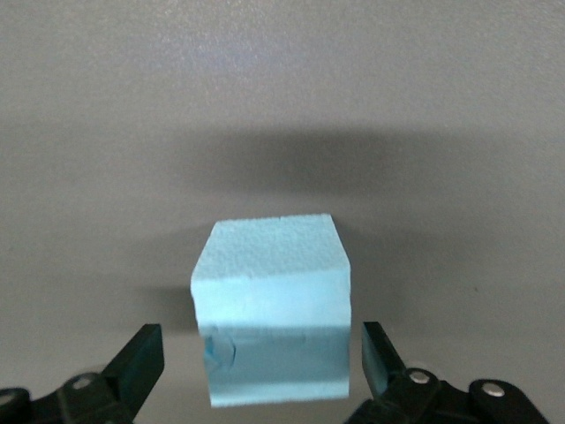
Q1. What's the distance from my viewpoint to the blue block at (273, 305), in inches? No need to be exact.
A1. About 5 inches.

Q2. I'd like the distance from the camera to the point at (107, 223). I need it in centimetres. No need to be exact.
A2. Looks like 17 centimetres.

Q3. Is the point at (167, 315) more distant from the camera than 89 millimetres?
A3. yep

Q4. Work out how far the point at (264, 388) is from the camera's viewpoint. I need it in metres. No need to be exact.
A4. 0.14 metres or so.

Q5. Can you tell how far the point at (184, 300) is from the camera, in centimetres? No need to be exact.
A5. Somewhere near 19 centimetres.

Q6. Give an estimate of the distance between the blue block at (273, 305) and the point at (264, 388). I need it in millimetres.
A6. Close to 38 millimetres.

